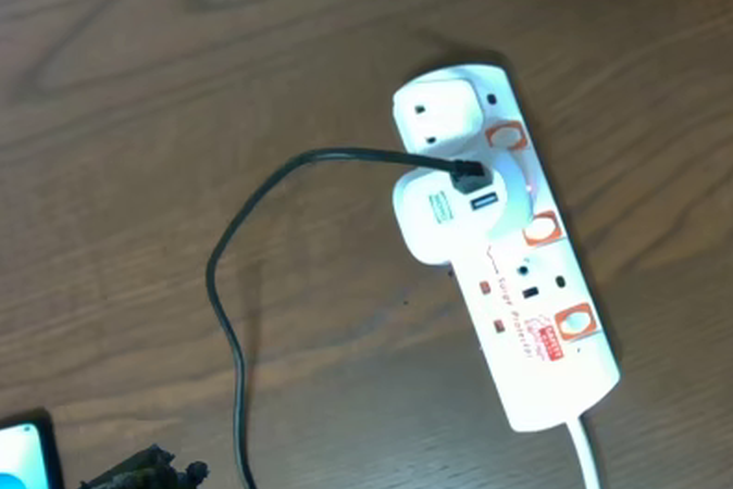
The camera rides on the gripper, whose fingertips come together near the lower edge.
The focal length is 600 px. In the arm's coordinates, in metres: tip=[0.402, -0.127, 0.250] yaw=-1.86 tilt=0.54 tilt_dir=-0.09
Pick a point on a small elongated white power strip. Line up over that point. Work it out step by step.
Small elongated white power strip: at (485, 226)
Going straight down, the gripper lands at: (511, 371)
Offset right in the picture ~ -0.010 m
Offset up in the picture ~ 0.073 m
Picture right, in the arm's axes = (cos(yaw), sin(yaw)) = (cos(-1.86), sin(-1.86)) = (-0.285, -0.958)
Picture up, in the arm's axes = (-sin(yaw), cos(yaw)) = (0.958, -0.285)
Move = offset right * picture right + offset up * picture up = -0.010 * (-0.285, -0.958) + 0.073 * (0.958, -0.285) = (0.073, -0.011) m
Goal = tip + move = (0.402, -0.127) + (0.073, -0.011) = (0.475, -0.138) m
Distance to move = sqrt(0.073**2 + (-0.011)**2) = 0.074 m
Lined up before the move (within 0.02 m)? 0.074 >= 0.02, so no
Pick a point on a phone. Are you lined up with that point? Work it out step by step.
Phone: at (4, 478)
Going straight down, the gripper lands at: (511, 371)
Offset right in the picture ~ -0.324 m
Offset up in the picture ~ -0.075 m
Picture right, in the arm's axes = (cos(yaw), sin(yaw)) = (cos(-1.86), sin(-1.86)) = (-0.285, -0.958)
Picture up, in the arm's axes = (-sin(yaw), cos(yaw)) = (0.958, -0.285)
Move = offset right * picture right + offset up * picture up = -0.324 * (-0.285, -0.958) + (-0.075) * (0.958, -0.285) = (0.020, 0.332) m
Goal = tip + move = (0.402, -0.127) + (0.020, 0.332) = (0.422, 0.205) m
Distance to move = sqrt(0.020**2 + 0.332**2) = 0.333 m
Lined up (within 0.02 m)? 0.333 >= 0.02, so no
